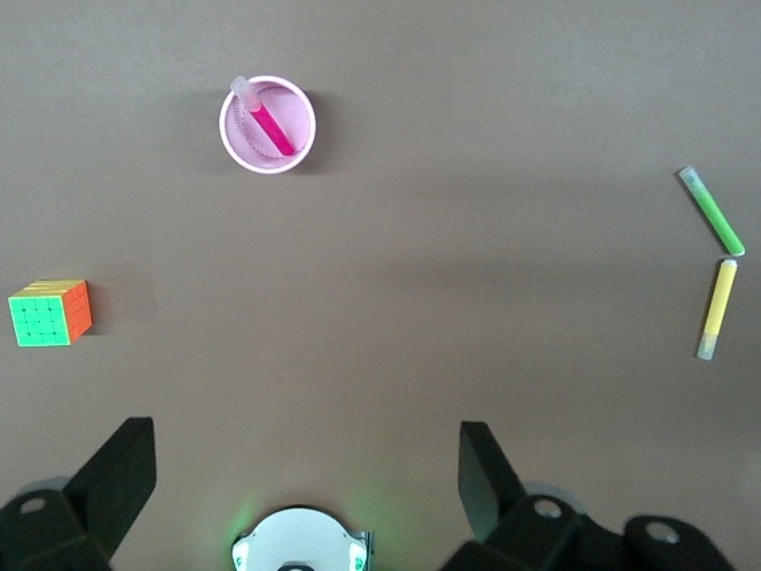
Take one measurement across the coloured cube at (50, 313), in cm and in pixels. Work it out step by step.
Real size ≈ 7.6 cm
Edges: (47, 281), (54, 345)
Size in the image = √((54 − 47)² + (345 − 281)²) = 64 px
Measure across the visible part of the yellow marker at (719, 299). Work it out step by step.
Real size ≈ 13.3 cm
Edges: (704, 359), (730, 259)
Size in the image = √((730 − 704)² + (359 − 259)²) = 103 px
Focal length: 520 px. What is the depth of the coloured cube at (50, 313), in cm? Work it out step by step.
Depth = focal length × real size ÷ size in the image = 520 × 7.6 ÷ 64 = 61.8 cm
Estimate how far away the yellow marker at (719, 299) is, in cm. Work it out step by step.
Depth = focal length × real size ÷ size in the image = 520 × 13.3 ÷ 103 = 67.1 cm
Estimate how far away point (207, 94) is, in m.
0.57
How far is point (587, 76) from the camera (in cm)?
57.4
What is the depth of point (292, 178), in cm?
59.6
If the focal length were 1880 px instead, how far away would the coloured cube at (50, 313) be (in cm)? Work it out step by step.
Depth = focal length × real size ÷ size in the image = 1880 × 7.6 ÷ 64 = 223.2 cm
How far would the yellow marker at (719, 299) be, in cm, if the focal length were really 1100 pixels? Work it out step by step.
Depth = focal length × real size ÷ size in the image = 1100 × 13.3 ÷ 103 = 142.0 cm
